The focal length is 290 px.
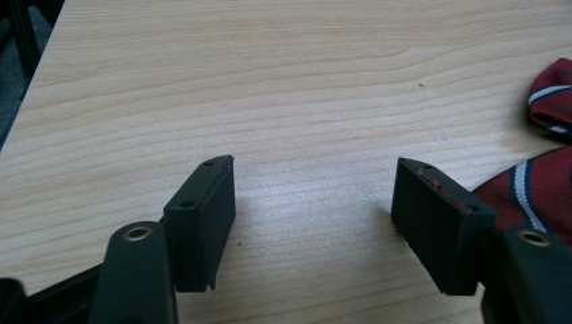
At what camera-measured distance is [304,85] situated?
14.1 cm

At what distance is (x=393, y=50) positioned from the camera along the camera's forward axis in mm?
154

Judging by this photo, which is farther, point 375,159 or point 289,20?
point 289,20

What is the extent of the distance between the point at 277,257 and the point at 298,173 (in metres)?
0.034

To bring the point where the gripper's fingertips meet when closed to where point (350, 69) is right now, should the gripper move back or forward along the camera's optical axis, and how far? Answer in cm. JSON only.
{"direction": "forward", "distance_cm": 3.3}

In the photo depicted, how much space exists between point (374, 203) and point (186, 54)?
11.8 centimetres

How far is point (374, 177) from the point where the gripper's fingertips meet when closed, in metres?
0.026

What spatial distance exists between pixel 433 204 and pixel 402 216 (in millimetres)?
20

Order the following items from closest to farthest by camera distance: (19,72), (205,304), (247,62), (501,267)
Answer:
(501,267) < (205,304) < (247,62) < (19,72)

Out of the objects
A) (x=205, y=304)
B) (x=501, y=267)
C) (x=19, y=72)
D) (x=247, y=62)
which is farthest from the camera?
(x=19, y=72)

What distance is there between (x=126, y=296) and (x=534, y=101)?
0.160 metres

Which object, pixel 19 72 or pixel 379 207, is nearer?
pixel 379 207

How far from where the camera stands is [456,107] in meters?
0.135

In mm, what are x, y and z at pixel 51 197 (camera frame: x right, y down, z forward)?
(-89, 14, 111)

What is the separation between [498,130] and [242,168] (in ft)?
0.372

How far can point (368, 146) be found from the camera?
124 millimetres

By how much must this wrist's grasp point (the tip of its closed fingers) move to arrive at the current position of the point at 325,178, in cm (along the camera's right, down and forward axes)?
(0.6, -0.1, 0.3)

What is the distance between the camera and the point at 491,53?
15.4cm

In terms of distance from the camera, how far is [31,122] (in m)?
0.128

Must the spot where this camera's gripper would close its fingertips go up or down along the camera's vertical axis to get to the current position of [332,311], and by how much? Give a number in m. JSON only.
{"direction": "down", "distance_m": 0.040}

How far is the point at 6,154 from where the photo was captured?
120mm

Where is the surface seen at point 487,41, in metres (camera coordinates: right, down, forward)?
(0.110, -0.066, 0.159)

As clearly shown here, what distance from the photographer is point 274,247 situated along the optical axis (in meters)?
0.103

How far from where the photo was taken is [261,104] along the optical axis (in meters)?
0.135

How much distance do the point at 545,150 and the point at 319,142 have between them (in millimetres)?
96

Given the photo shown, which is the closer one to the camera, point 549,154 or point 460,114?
point 549,154

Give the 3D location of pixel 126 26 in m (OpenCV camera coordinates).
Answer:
(-0.089, -0.076, 0.161)
